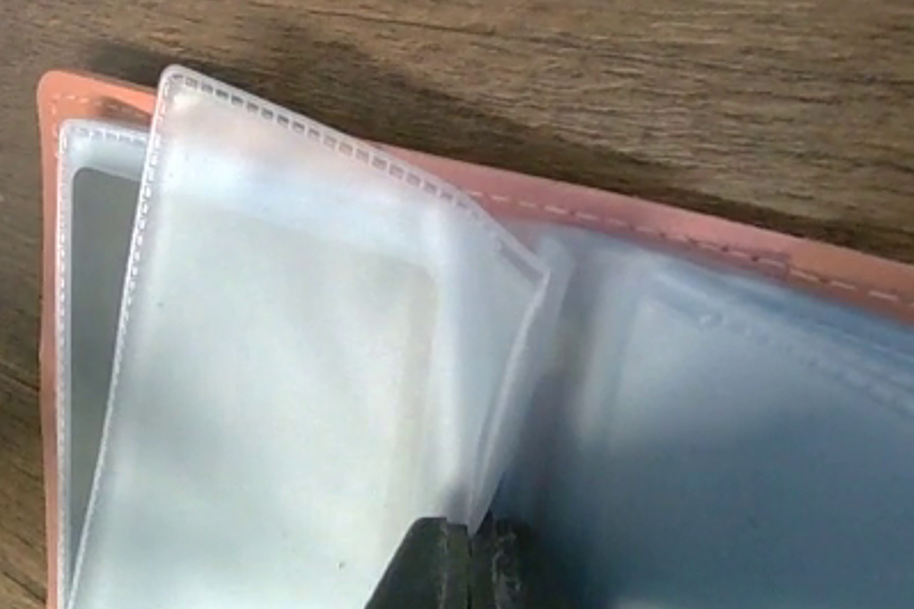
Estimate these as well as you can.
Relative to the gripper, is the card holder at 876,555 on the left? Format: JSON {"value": false}
